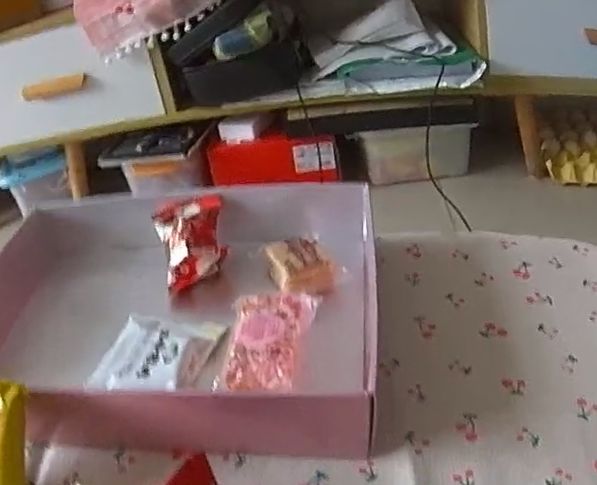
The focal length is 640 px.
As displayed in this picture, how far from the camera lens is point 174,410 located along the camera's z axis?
0.292 m

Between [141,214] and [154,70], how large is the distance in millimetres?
654

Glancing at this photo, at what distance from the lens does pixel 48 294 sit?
43.9cm

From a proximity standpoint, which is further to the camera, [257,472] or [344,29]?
[344,29]

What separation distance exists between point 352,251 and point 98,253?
7.52 inches

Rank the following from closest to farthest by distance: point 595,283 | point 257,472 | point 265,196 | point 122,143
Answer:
point 257,472, point 595,283, point 265,196, point 122,143

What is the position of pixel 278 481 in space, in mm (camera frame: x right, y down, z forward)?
(-7, 113, 293)

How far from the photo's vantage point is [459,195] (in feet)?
3.711

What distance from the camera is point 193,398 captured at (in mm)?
286

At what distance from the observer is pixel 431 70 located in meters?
1.008

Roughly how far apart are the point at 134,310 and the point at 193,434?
138 mm

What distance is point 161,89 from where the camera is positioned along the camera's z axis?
106.5 centimetres

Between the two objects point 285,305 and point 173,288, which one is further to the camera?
point 173,288

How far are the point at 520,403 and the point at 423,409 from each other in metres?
0.054

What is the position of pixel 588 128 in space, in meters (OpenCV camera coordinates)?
(0.609, -0.261, 1.236)

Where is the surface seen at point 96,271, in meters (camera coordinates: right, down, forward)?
(-0.147, 0.019, 0.456)

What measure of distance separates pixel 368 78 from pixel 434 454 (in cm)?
82.8

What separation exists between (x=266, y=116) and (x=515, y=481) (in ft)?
3.053

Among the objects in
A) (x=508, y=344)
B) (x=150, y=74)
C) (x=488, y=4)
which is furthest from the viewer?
(x=150, y=74)

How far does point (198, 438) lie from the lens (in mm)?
302

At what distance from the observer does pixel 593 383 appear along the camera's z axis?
1.074 feet

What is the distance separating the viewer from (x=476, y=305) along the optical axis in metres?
0.392

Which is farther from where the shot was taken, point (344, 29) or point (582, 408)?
point (344, 29)
